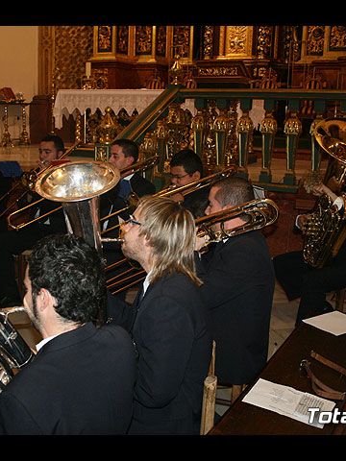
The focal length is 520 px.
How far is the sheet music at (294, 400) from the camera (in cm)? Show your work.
Endpoints: (251, 387), (329, 414)
Actual size: about 32.5 cm
Size in the image = sqrt((329 - 251)^2 + (414 - 387)^2) = 83 px
Depth = focal length * actual size / size in the image = 520 * 32.5 / 83 = 203.6 cm
